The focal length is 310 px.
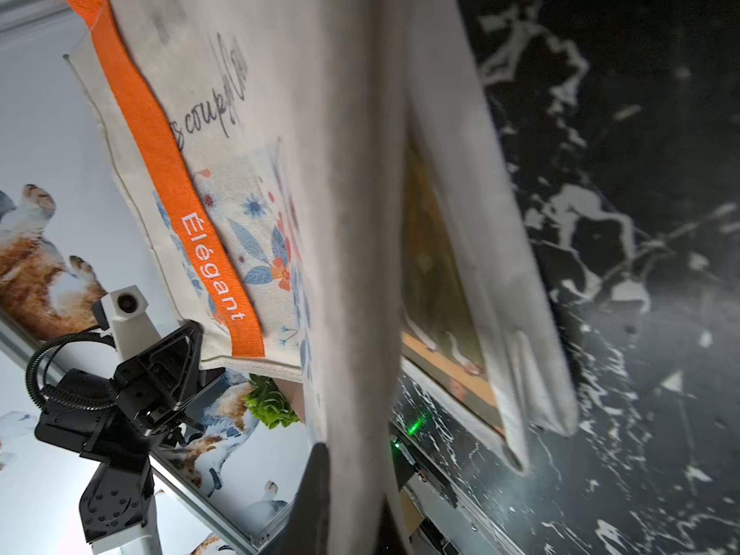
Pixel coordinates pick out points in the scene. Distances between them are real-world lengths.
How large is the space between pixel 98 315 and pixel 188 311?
0.096 meters

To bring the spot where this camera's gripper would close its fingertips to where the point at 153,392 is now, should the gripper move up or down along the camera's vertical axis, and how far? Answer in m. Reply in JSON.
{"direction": "down", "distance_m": 0.051}

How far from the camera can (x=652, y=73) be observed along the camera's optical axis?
0.072 m

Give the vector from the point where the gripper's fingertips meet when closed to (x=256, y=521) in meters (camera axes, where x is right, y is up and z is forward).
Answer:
(-0.286, -0.533, 0.675)

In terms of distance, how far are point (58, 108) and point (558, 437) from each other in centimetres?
70.0

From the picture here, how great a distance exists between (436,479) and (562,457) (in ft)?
1.140

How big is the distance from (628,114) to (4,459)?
83.7 centimetres

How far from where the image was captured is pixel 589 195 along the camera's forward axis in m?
0.095

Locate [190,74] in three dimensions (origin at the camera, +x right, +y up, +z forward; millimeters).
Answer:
(-99, 104, 164)

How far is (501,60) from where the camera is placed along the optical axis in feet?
0.302

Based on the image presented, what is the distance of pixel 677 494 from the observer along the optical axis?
130 mm

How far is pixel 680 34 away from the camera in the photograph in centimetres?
6.6

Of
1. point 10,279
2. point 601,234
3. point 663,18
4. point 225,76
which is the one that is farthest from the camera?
point 10,279

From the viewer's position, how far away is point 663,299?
0.312 feet

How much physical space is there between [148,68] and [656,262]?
260mm

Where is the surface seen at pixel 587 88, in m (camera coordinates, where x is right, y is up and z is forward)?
(0.053, 0.043, 0.081)

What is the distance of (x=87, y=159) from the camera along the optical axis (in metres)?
0.461

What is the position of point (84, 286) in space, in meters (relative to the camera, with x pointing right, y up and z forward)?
(-0.484, -0.014, 0.488)

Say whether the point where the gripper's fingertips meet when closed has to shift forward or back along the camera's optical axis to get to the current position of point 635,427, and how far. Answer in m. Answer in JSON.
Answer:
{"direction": "forward", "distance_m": 0.033}

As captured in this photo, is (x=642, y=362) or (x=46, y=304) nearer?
(x=642, y=362)

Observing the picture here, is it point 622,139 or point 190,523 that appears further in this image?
point 190,523

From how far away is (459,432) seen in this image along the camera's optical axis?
29.5 centimetres

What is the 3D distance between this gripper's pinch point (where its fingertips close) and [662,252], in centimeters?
10.2

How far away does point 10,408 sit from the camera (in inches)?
17.98

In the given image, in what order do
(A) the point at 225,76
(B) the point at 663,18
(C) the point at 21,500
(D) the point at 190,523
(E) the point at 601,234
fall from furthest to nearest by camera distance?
1. (D) the point at 190,523
2. (C) the point at 21,500
3. (A) the point at 225,76
4. (E) the point at 601,234
5. (B) the point at 663,18

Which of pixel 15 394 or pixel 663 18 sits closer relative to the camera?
pixel 663 18

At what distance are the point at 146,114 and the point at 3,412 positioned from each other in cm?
59.4
